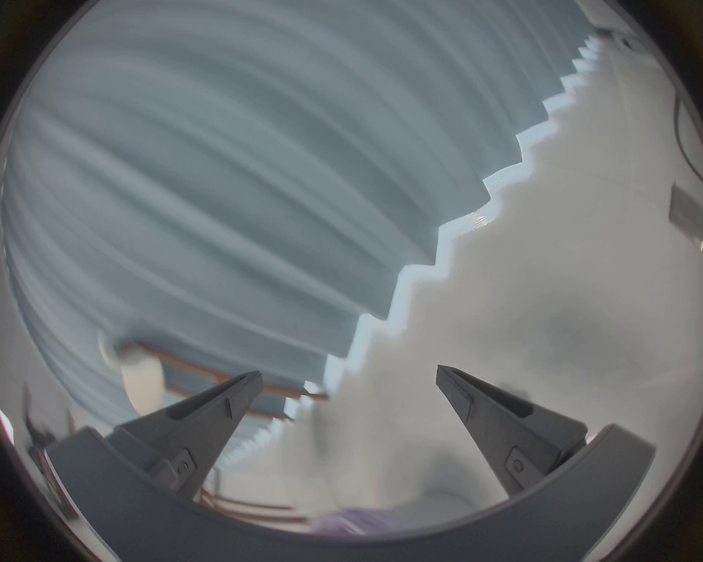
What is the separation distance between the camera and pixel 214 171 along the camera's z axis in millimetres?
317

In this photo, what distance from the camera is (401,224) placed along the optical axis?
1.415ft

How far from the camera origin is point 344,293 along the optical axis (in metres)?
0.476

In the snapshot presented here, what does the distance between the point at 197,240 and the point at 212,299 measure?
0.516 feet

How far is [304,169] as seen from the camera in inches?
13.64

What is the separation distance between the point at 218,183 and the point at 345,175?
0.898 feet

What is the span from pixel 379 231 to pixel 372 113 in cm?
26.8

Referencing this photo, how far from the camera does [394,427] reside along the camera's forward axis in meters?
0.399

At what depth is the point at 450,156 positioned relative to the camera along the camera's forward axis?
1.156 feet

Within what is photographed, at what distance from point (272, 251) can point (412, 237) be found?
12.92 inches

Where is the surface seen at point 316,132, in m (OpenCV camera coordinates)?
(-0.070, -0.298, 0.317)

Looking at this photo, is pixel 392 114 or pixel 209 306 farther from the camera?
pixel 209 306

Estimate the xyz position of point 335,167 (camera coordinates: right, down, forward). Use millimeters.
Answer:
(-30, -225, 339)

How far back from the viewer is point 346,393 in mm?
603

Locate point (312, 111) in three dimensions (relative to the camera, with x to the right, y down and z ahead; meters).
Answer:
(-0.077, -0.343, 0.299)

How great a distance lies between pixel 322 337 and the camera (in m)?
0.576

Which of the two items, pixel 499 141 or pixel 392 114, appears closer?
pixel 392 114

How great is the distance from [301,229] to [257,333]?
0.384m

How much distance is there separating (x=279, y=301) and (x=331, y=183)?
0.339 metres

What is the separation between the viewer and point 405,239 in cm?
44.8

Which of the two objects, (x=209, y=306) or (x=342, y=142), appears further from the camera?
(x=209, y=306)
